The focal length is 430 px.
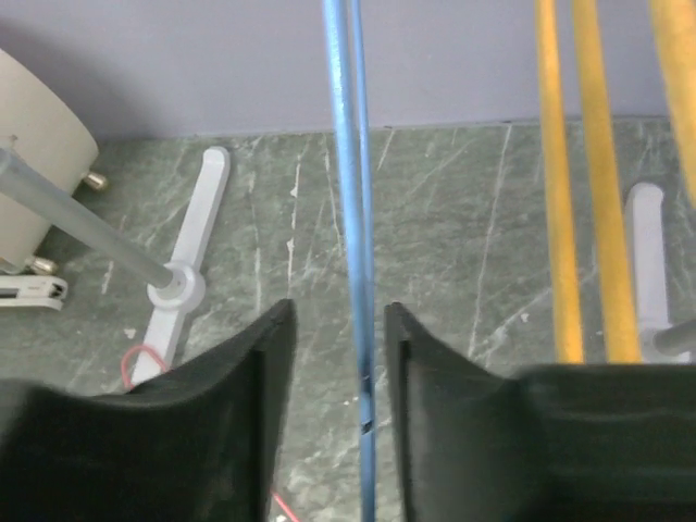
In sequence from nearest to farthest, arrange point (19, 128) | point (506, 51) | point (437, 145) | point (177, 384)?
point (177, 384)
point (19, 128)
point (506, 51)
point (437, 145)

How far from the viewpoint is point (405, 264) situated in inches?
19.22

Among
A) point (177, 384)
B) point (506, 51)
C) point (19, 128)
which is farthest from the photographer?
point (506, 51)

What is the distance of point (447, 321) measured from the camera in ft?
1.509

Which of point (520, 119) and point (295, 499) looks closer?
point (295, 499)

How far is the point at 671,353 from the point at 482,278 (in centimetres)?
18.3

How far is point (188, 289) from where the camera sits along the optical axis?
47.0 cm

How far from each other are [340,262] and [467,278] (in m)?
0.144

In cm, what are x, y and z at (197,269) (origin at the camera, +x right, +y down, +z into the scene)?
(-18.5, 1.3, 49.8)

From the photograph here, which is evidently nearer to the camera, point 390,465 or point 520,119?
point 390,465

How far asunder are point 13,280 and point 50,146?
0.559ft

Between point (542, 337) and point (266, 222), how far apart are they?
33.8 cm

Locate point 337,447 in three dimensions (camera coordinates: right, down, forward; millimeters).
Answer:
(-18, 187, 421)

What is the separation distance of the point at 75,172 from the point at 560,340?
0.566m

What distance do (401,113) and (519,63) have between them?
14.8cm

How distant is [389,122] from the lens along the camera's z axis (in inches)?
22.21

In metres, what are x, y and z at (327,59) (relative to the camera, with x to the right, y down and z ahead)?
(-0.032, -0.221, 0.474)

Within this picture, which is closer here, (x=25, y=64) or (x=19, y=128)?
(x=19, y=128)

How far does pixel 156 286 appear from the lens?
449 millimetres

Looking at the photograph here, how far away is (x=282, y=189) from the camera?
21.23 inches

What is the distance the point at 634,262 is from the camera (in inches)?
17.76

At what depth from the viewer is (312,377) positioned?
449 mm

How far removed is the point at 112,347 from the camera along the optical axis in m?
0.479
